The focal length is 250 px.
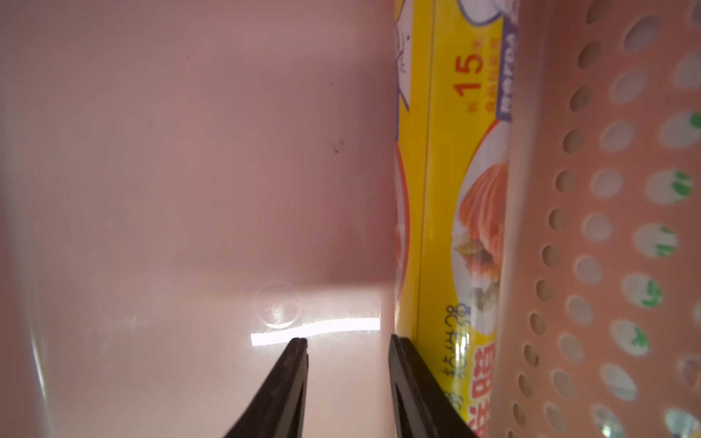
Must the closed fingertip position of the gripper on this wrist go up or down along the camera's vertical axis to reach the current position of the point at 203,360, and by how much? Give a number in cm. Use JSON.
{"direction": "down", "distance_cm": 2.0}

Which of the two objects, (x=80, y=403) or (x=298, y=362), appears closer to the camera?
(x=298, y=362)

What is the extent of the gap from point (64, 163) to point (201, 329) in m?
0.092

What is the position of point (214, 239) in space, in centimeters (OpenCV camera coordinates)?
(-6.3, 1.1, 11.8)

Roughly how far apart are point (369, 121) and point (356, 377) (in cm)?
12.7

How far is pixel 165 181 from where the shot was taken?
0.365ft

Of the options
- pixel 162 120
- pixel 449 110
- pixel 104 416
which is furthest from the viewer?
pixel 104 416

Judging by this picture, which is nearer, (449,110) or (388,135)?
(449,110)

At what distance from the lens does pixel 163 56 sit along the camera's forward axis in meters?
0.103

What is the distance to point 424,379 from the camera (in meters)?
0.074

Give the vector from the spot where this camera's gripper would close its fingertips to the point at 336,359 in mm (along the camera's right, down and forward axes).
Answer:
(-6, 23, 39)

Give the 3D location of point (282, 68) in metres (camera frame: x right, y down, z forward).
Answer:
(-0.028, -0.060, 0.107)

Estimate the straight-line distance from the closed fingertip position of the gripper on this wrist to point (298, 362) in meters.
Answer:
0.020

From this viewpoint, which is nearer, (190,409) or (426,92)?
(426,92)

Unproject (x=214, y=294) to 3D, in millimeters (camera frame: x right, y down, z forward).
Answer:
(-65, 37, 123)

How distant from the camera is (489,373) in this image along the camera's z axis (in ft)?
0.302

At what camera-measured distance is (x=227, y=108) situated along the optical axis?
108mm

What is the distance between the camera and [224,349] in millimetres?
128

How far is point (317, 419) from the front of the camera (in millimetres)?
140

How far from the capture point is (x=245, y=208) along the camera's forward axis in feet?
0.382

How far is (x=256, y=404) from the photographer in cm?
6.6

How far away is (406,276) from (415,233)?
1.6cm

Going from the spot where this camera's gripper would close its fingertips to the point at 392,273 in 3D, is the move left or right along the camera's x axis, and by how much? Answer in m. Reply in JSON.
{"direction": "right", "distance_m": 0.024}

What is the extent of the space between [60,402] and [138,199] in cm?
11.0

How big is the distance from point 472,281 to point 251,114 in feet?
0.356

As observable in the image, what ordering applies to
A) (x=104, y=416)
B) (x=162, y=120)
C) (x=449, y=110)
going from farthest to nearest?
(x=104, y=416), (x=162, y=120), (x=449, y=110)

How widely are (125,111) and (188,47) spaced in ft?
0.123
